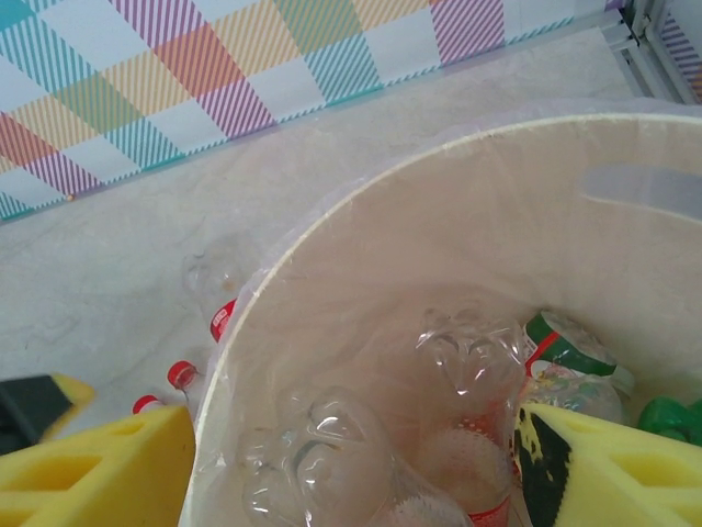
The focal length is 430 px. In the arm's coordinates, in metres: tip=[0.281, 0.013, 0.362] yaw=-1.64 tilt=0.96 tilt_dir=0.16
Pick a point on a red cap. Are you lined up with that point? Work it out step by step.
Red cap: pixel (181, 373)
Going straight down, the gripper lands at: (450, 461)
Error right in the image ≈ -0.304 m
Error up in the image ≈ 0.100 m
Image right, in the arm's axes = (cos(yaw), sin(yaw)) = (cos(-1.64), sin(-1.64)) = (-0.069, -0.998)
Image up, in the arm's axes = (-sin(yaw), cos(yaw)) = (0.998, -0.069)
Move = error right · image right + error up · image up = -0.304 · (-0.069, -0.998) + 0.100 · (0.998, -0.069) = (0.121, 0.296) m
New position = tip + move = (0.281, 0.013) + (0.121, 0.296) = (0.402, 0.309) m
Length of the move = √(0.121² + 0.296²) = 0.320 m
Lined up (within 0.02 m)? 0.320 ≥ 0.02, so no
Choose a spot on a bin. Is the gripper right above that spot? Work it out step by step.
Bin: pixel (568, 214)
Going straight down, the gripper lands at: (450, 461)
Error right in the image ≈ 0.078 m
Error up in the image ≈ 0.105 m
Image right, in the arm's axes = (cos(yaw), sin(yaw)) = (cos(-1.64), sin(-1.64)) = (-0.069, -0.998)
Image up, in the arm's axes = (-sin(yaw), cos(yaw)) = (0.998, -0.069)
Move = error right · image right + error up · image up = 0.078 · (-0.069, -0.998) + 0.105 · (0.998, -0.069) = (0.099, -0.085) m
New position = tip + move = (0.281, 0.013) + (0.099, -0.085) = (0.380, -0.072) m
Length of the move = √(0.099² + (-0.085)²) = 0.130 m
Lined up (within 0.02 m)? 0.130 ≥ 0.02, so no
